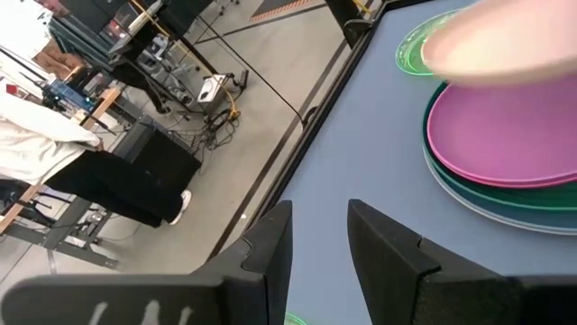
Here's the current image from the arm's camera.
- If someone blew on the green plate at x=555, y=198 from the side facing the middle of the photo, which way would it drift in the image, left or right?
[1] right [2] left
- 1
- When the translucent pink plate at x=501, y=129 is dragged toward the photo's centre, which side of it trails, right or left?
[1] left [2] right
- 2
